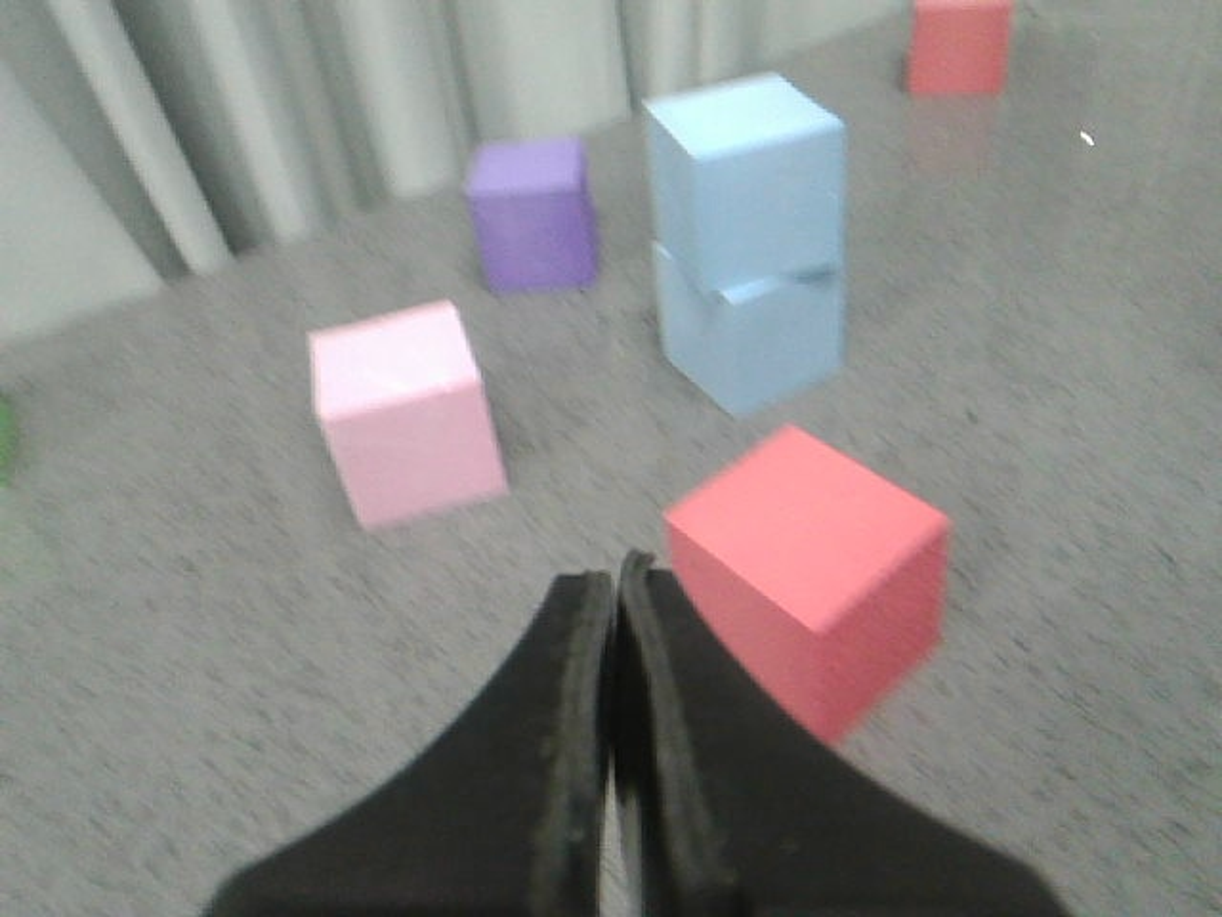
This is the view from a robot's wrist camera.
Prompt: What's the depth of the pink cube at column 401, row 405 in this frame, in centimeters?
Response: 35.7 cm

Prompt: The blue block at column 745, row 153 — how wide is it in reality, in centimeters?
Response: 7.9 cm

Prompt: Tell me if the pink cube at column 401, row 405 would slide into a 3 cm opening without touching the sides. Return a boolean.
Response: false

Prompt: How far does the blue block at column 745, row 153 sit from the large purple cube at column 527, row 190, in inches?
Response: 6.5 in

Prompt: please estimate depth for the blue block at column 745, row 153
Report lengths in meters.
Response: 0.350 m

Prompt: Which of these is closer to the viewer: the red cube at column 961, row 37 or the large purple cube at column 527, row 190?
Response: the large purple cube

